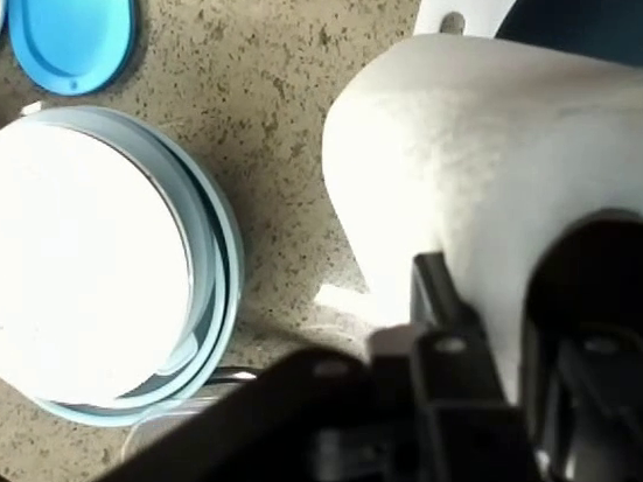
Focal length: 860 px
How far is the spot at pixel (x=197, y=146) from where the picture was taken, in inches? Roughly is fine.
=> 25 inches
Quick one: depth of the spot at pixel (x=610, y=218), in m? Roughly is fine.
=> 0.17 metres
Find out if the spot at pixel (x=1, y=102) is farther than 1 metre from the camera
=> No
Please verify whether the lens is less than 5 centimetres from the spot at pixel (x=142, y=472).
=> No
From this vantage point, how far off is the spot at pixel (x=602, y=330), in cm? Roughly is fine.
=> 13 centimetres
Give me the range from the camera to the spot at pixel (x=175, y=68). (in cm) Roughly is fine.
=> 64 centimetres
